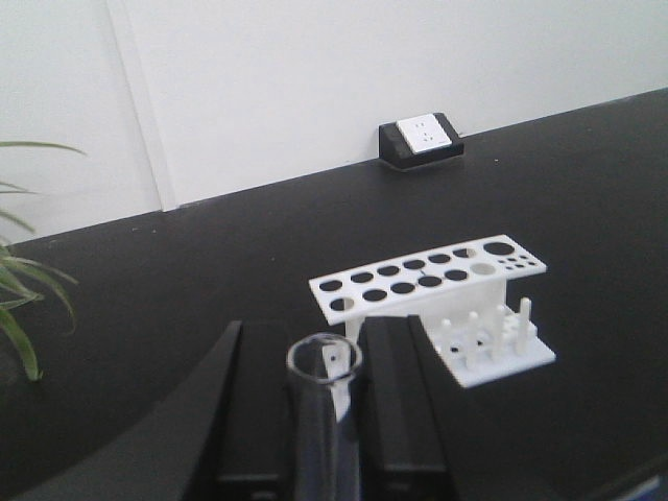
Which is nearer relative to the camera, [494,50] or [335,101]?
[335,101]

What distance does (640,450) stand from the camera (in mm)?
420

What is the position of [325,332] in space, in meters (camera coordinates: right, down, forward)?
(0.001, 0.119, 0.582)

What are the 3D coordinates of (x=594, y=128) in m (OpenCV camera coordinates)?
(0.579, -0.212, 1.112)

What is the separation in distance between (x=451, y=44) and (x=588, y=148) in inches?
13.30

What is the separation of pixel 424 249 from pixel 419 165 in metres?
0.322

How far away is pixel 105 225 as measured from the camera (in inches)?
35.21

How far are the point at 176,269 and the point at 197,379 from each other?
67.4 centimetres

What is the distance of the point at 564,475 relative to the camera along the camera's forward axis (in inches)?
15.99

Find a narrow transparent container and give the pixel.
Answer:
(321, 419)

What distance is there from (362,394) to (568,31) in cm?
125.1

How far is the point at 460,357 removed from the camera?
51.8cm

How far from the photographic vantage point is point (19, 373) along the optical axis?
571 mm

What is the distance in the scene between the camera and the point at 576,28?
1.146 metres

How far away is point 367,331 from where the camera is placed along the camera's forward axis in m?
0.117

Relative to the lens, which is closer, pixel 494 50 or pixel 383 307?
pixel 383 307

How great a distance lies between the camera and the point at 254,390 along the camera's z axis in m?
0.099

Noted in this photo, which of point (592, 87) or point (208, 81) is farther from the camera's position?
point (592, 87)
